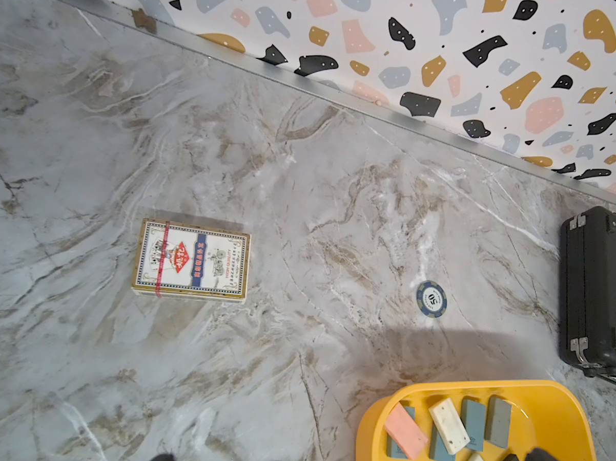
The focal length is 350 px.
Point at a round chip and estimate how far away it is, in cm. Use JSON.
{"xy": [430, 294], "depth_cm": 39.6}
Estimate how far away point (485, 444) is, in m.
0.370
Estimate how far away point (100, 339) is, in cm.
27.2
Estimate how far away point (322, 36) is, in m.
0.396
